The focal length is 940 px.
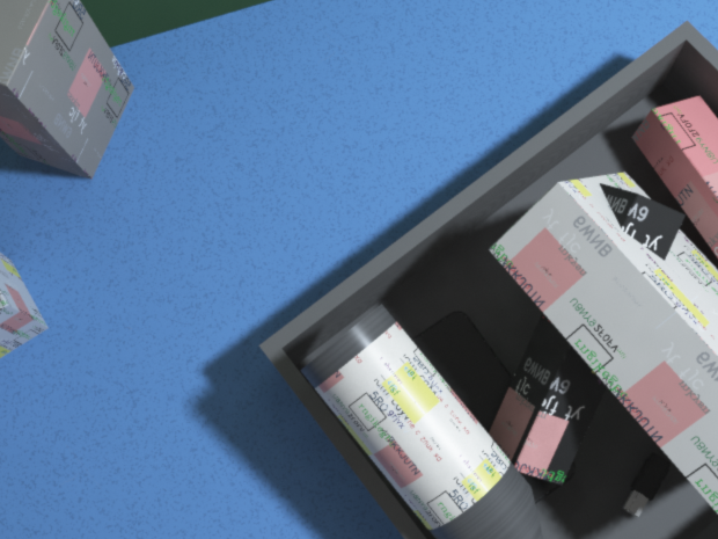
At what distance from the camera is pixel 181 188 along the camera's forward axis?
2.560ft

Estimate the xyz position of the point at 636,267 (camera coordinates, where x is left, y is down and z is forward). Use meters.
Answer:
(-0.167, -0.001, 0.571)

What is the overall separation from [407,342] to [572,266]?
0.375 ft

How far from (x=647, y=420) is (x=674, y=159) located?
0.728 feet

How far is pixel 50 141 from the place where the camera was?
0.719 metres

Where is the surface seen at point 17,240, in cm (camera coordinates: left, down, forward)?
(28.3, -2.4, 77.6)

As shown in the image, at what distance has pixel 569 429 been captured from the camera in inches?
24.79

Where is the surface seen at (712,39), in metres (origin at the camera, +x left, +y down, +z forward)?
(-0.293, -0.190, 0.788)

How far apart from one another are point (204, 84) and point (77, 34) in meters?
0.140

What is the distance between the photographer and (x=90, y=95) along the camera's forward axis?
2.421 feet

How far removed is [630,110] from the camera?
2.532 ft

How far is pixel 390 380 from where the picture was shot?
0.584 m

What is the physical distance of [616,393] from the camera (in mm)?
587

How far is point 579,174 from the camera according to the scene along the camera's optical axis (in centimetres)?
76.0

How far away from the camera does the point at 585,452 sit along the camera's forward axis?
700mm
